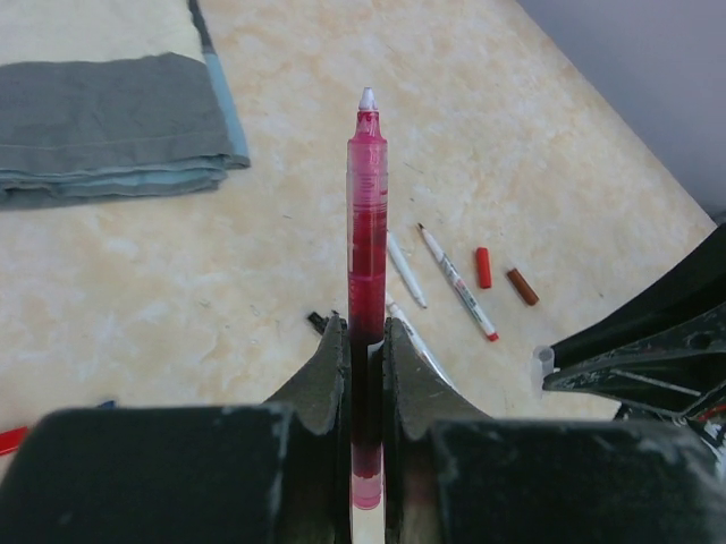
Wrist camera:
Operator: Distance, pixel x=521, y=158 to pixel x=393, y=357?
(A) 97 centimetres (B) 192 centimetres (C) 49 centimetres
Robot: (C)
Operator: Give me the range from the camera to pixel x=412, y=215.
(A) 21 centimetres (B) 45 centimetres (C) 197 centimetres (D) 94 centimetres
Robot: (B)
Operator: Can you tell me which is farther away, pixel x=521, y=158 or pixel x=545, y=64?
(A) pixel x=521, y=158 (B) pixel x=545, y=64
Robot: (B)
Operator: Please tell me whether pixel x=393, y=185 or pixel x=588, y=204 is farther from the camera.
(A) pixel x=588, y=204 (B) pixel x=393, y=185
Robot: (A)
Operator: what depth is pixel x=218, y=187 at
(A) 38 centimetres (B) 75 centimetres
Robot: (A)
Operator: Tell me the distance from the camera to pixel x=393, y=357.
(A) 20 centimetres (B) 11 centimetres (C) 37 centimetres (D) 6 centimetres
Robot: (B)
